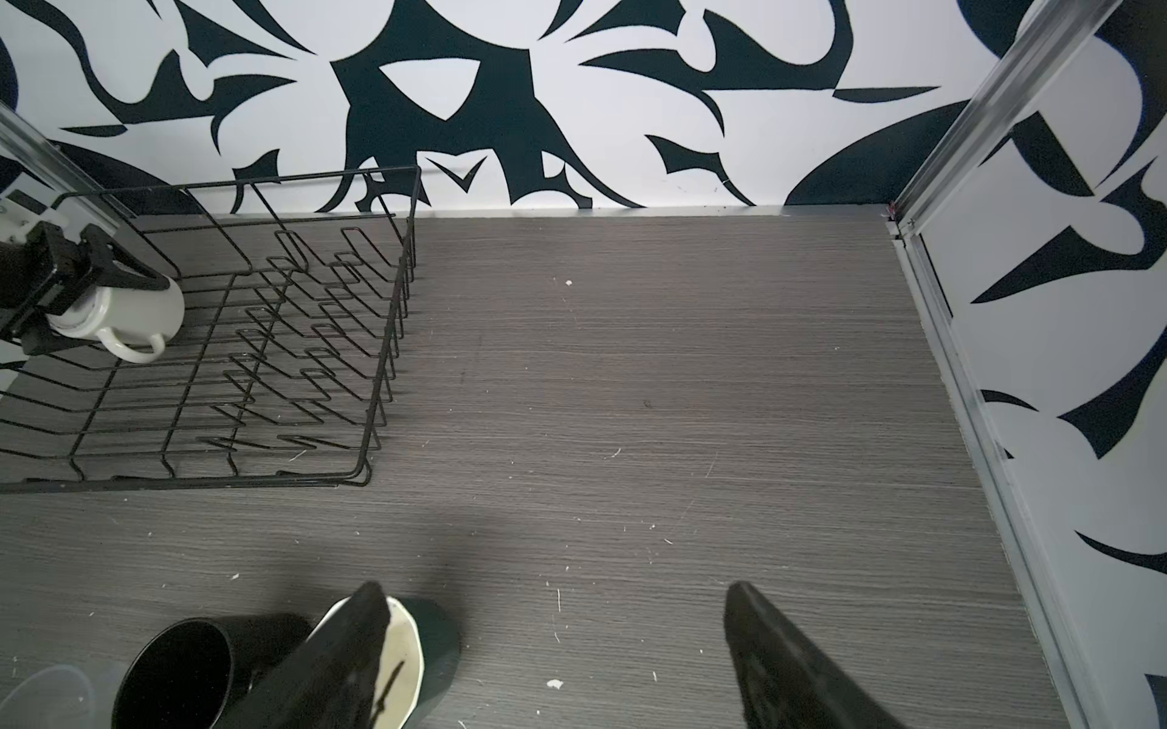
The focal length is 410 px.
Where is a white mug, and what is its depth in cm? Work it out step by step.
Position in the image: (119, 317)
Edge pixels: (112, 287), (120, 357)
Apparent span = √((120 - 112)² + (357 - 287)²) = 70 px
Physical span ≈ 6.8 cm
Depth = focal length · physical span / apparent span = 410 · 6.8 / 70 = 39.8 cm
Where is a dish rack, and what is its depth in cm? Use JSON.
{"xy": [257, 403], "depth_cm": 47.2}
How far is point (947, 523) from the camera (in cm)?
36.1
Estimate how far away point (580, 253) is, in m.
0.54
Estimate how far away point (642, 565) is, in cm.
36.8
